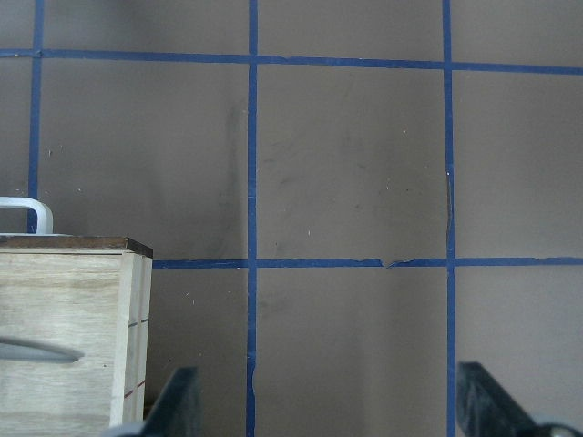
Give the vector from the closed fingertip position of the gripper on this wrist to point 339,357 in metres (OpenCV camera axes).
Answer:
(0.042, 0.102, 0.333)

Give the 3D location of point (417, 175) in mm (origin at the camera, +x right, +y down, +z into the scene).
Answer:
(150, -54, 507)

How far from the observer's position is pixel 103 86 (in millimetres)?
478

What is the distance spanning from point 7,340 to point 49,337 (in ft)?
0.112

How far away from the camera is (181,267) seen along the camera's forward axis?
1.579 feet

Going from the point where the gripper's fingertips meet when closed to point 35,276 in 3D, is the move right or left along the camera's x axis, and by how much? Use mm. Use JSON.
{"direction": "left", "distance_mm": 237}

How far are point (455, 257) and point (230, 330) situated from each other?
0.280 m

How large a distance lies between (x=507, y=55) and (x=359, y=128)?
0.687 ft

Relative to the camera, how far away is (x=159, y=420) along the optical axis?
11.2 cm

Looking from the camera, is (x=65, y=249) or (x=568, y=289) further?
(x=568, y=289)

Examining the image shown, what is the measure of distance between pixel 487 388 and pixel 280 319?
1.237ft

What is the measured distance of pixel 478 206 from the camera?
0.512 meters

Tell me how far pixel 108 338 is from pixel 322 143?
11.97 inches

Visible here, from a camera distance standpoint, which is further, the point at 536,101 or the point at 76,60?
the point at 536,101

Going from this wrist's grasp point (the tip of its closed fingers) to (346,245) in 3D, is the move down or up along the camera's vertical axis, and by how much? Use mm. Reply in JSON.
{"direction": "up", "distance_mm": 28}

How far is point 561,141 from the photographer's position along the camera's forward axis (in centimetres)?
52.3

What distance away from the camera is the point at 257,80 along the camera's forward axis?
49.3 cm

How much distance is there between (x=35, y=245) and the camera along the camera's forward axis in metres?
0.311

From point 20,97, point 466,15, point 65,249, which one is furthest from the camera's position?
point 466,15

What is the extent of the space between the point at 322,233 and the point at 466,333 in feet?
0.699

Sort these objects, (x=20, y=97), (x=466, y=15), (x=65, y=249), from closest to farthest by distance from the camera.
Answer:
(x=65, y=249) < (x=20, y=97) < (x=466, y=15)

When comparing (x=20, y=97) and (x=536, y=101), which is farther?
(x=536, y=101)

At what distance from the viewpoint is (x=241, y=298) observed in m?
0.486

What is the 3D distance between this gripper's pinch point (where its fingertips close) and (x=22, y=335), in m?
0.316

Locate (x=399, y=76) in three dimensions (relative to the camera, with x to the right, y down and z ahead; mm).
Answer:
(128, -172, 507)

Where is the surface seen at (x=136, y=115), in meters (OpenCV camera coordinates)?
(-0.178, -0.119, 0.480)

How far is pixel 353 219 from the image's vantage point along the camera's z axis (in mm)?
499
